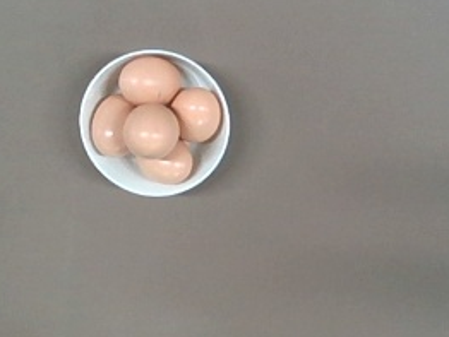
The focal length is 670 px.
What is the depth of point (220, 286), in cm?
61.7
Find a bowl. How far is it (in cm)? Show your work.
Position in the image: (120, 171)
Opposite edges: (79, 123), (228, 123)
Span in the image = 228 - 79 = 149 px
Physical span: about 12.2 cm
Distance = focal length * physical span / span in the image = 670 * 12.2 / 149 = 54.9 cm
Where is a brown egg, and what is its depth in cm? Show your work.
Position in the image: (146, 79)
Opposite edges: (119, 80), (180, 80)
Span in the image = 180 - 119 = 61 px
Physical span: about 4.8 cm
Distance = focal length * physical span / span in the image = 670 * 4.8 / 61 = 52.7 cm
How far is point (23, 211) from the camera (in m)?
0.601
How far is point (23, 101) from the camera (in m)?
0.575
